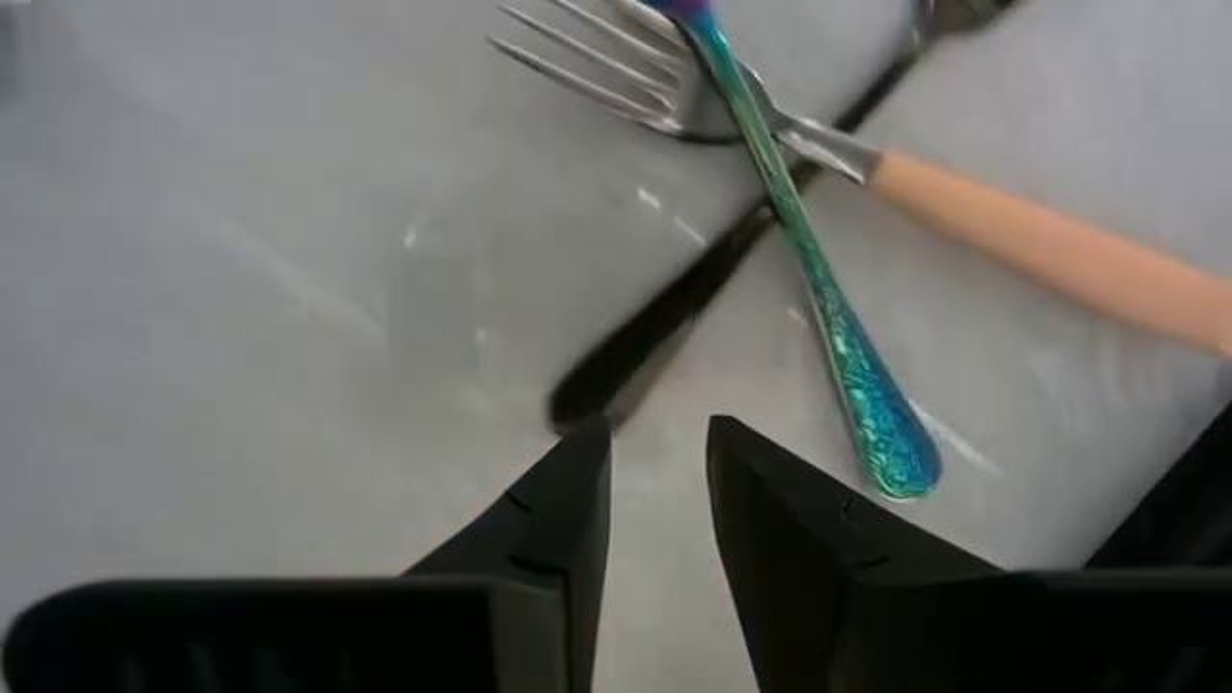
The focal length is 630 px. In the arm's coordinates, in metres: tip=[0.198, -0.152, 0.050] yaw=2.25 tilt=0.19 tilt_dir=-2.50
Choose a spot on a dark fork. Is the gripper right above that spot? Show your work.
Dark fork: pixel (672, 330)
Going straight down, the gripper lands at: (652, 374)
Gap right in the image ≈ 0.004 m
Gap up in the image ≈ 0.012 m
Image right, in the arm's axes = (cos(yaw), sin(yaw)) = (cos(2.25), sin(2.25)) = (-0.628, 0.778)
Image up, in the arm's axes = (-sin(yaw), cos(yaw)) = (-0.778, -0.628)
Move = gap right × image right + gap up × image up = 0.004 × (-0.628, 0.778) + 0.012 × (-0.778, -0.628) = (-0.012, -0.004) m
Target = tip + move = (0.198, -0.152) + (-0.012, -0.004) = (0.186, -0.156) m
Length of the move = √((-0.012)² + (-0.004)²) = 0.013 m
Lined up (within 0.02 m)? 0.013 < 0.02, so yes
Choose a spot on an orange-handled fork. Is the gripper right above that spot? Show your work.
Orange-handled fork: pixel (1050, 245)
Going straight down, the gripper lands at: (652, 374)
Gap right in the image ≈ 0.103 m
Gap up in the image ≈ 0.034 m
Image right, in the arm's axes = (cos(yaw), sin(yaw)) = (cos(2.25), sin(2.25)) = (-0.628, 0.778)
Image up, in the arm's axes = (-sin(yaw), cos(yaw)) = (-0.778, -0.628)
Move = gap right × image right + gap up × image up = 0.103 × (-0.628, 0.778) + 0.034 × (-0.778, -0.628) = (-0.091, 0.059) m
Target = tip + move = (0.198, -0.152) + (-0.091, 0.059) = (0.107, -0.093) m
Length of the move = √((-0.091)² + 0.059²) = 0.108 m
Lined up (within 0.02 m)? 0.108 ≥ 0.02, so no
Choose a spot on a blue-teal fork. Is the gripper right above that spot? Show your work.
Blue-teal fork: pixel (819, 307)
Going straight down, the gripper lands at: (652, 374)
Gap right in the image ≈ 0.044 m
Gap up in the image ≈ 0.017 m
Image right, in the arm's axes = (cos(yaw), sin(yaw)) = (cos(2.25), sin(2.25)) = (-0.628, 0.778)
Image up, in the arm's axes = (-sin(yaw), cos(yaw)) = (-0.778, -0.628)
Move = gap right × image right + gap up × image up = 0.044 × (-0.628, 0.778) + 0.017 × (-0.778, -0.628) = (-0.041, 0.024) m
Target = tip + move = (0.198, -0.152) + (-0.041, 0.024) = (0.157, -0.128) m
Length of the move = √((-0.041)² + 0.024²) = 0.048 m
Lined up (within 0.02 m)? 0.048 ≥ 0.02, so no
